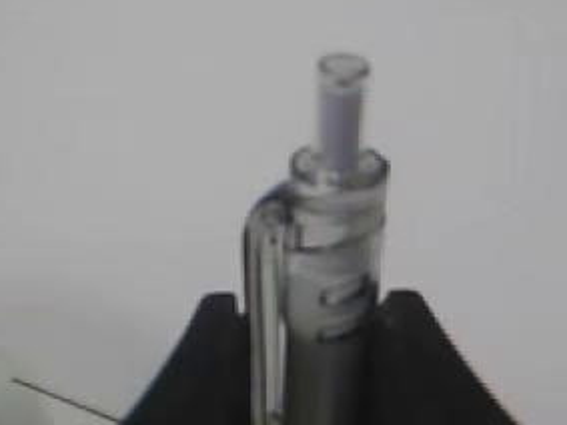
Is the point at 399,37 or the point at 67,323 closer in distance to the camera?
the point at 67,323

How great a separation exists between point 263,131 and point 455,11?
15.5 centimetres

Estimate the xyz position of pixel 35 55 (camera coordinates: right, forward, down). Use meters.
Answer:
(-0.157, 0.621, -0.100)

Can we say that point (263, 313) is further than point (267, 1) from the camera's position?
No

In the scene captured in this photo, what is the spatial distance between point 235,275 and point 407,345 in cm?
36.3

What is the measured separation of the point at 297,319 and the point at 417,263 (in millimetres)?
346

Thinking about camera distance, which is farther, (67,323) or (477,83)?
(477,83)

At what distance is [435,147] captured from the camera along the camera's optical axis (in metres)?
0.508

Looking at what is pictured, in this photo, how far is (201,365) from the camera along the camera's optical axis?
0.099 meters

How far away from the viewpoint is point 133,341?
1.456 feet

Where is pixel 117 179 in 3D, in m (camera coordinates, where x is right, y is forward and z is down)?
(-0.088, 0.524, -0.018)

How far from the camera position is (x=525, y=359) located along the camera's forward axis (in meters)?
0.407

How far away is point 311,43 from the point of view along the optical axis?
59.2cm

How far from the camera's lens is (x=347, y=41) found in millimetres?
589

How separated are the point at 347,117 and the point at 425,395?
0.031m

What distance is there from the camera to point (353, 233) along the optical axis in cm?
10.8

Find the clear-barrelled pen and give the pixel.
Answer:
(321,353)

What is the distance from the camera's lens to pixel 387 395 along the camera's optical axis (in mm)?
98
